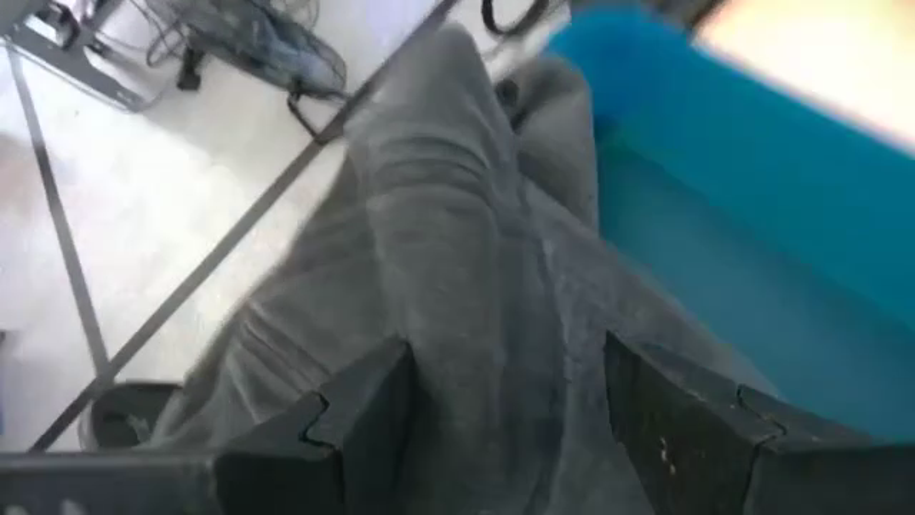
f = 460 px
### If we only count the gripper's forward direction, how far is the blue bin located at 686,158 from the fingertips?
83 millimeters ahead.

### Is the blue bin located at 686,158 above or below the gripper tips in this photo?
The blue bin located at 686,158 appears above the gripper tips in the photo.

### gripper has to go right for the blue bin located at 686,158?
Yes.

